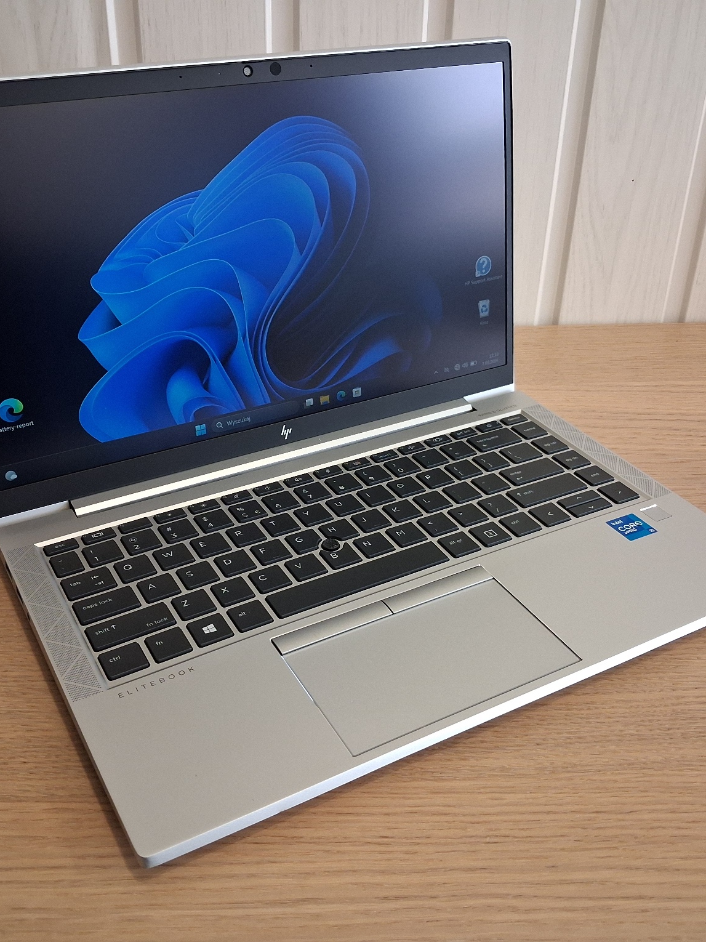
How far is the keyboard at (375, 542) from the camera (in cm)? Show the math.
Opposite edges: (75, 613), (568, 444)
Physical size ≈ 26.3 cm
Size in pixels = √((568 - 75)² + (613 - 444)²) = 521 px
Focal length ≈ 980 px
Distance = focal length × physical size / size in pixels = 980 × 26.3 / 521 = 49.5 cm
